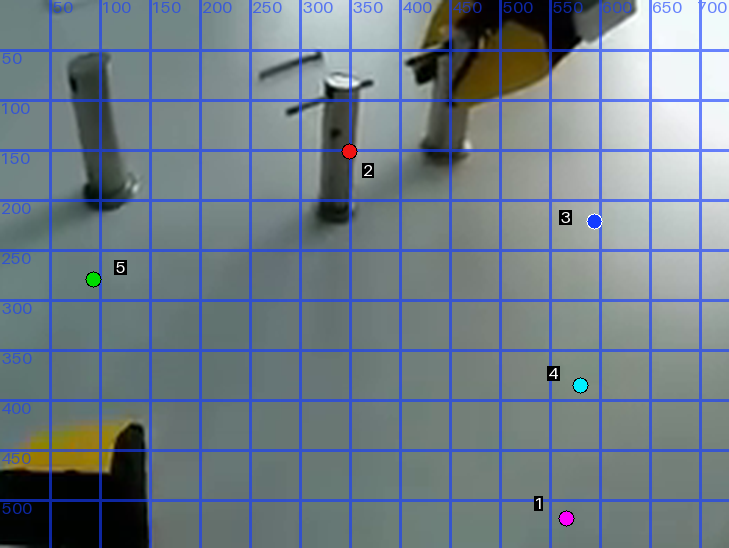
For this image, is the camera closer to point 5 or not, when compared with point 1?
No.
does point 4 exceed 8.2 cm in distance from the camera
Yes.
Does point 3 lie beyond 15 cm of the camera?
Yes.
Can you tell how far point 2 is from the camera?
23.0 cm.
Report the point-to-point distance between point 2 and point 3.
12.3 cm.
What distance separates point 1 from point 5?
18.8 cm.
